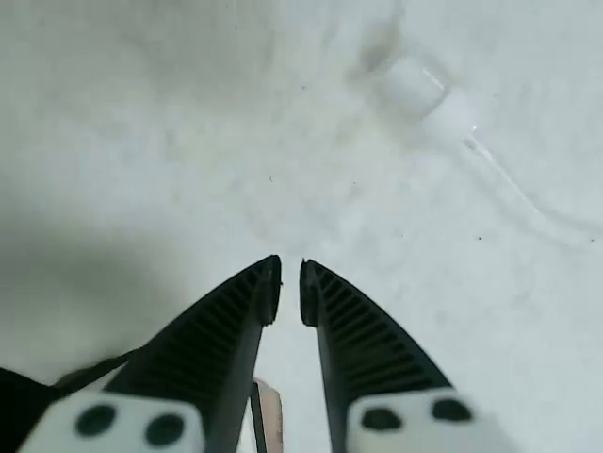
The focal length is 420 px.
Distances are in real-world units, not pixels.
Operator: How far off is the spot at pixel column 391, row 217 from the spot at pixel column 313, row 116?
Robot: 0.058 m
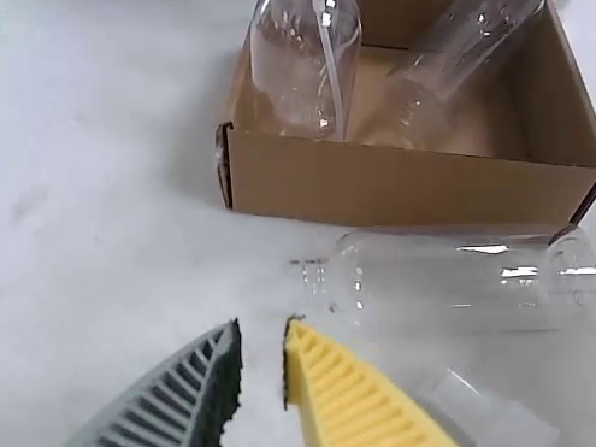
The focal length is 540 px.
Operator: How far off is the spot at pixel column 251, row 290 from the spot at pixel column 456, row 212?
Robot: 0.109 m
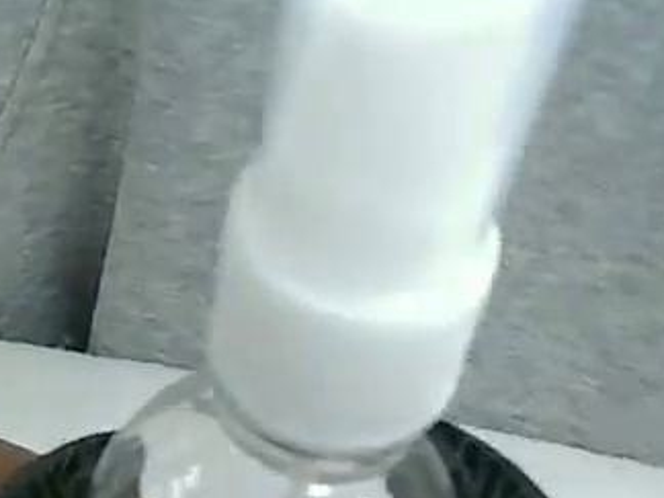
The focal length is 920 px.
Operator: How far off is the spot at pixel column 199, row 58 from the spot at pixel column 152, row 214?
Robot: 0.046 m
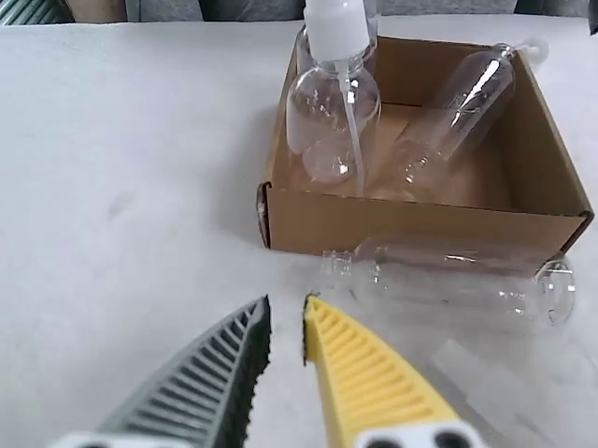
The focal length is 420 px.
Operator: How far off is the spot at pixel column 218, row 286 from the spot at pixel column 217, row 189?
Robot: 0.082 m
